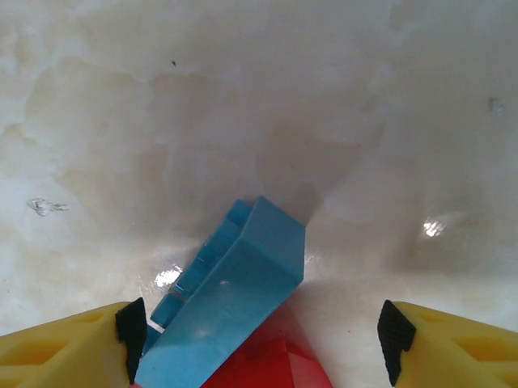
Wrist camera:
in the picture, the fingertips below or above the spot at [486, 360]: above
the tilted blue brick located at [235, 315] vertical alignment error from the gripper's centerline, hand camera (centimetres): 1 up
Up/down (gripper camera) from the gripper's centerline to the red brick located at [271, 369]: down
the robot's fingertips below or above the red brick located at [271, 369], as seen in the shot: above
